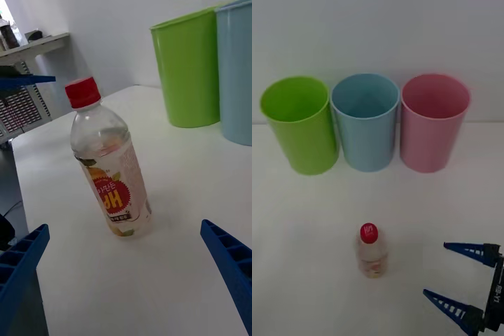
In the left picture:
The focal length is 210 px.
How far should the jaws open to grab the bottle near (111, 165) (centimetres)?
Roughly 6.0 centimeters.
